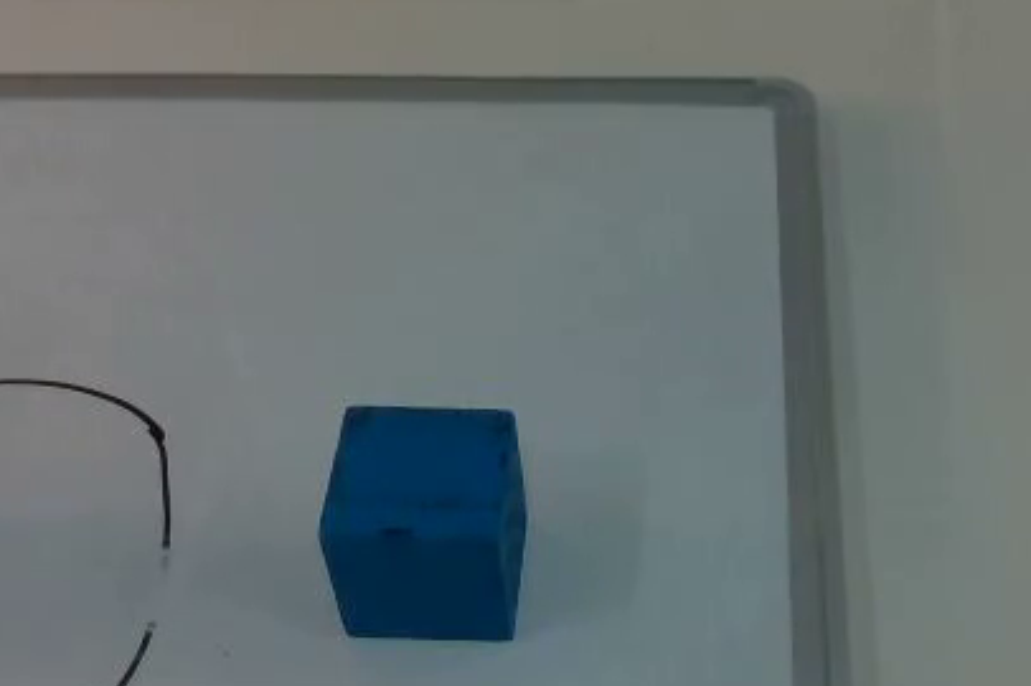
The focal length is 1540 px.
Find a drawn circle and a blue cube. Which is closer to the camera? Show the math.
Drawn circle: at (16, 491), depth ≈ 50.0 cm
Blue cube: at (422, 524), depth ≈ 41.9 cm
Comparison: 41.9 < 50.0
Closer to the camera: blue cube
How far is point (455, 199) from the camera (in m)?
0.59
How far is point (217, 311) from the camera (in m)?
0.55
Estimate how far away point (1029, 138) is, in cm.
61.9
